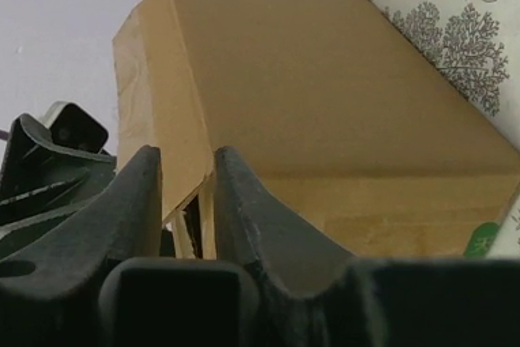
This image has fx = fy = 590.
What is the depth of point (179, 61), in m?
0.25
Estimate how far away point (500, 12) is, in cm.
23.1
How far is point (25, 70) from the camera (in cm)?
87.6
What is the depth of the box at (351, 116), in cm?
24.9
